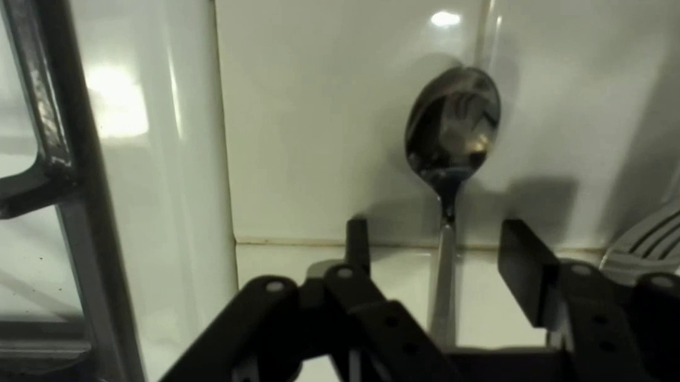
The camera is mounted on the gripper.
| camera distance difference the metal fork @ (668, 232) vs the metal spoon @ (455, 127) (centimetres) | 2.5 |
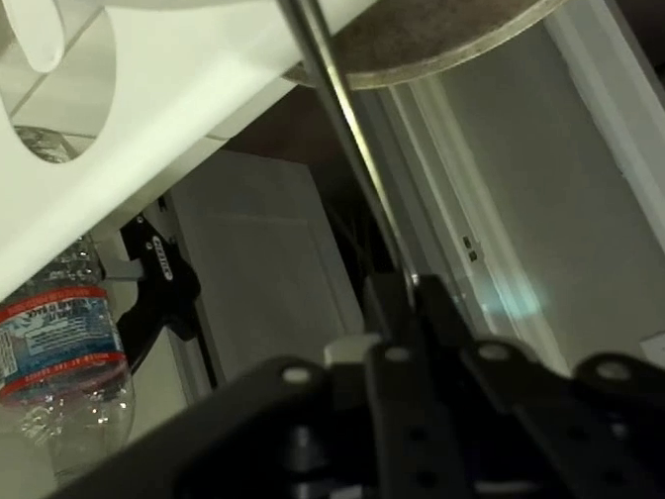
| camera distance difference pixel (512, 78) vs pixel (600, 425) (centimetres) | 117.7 |
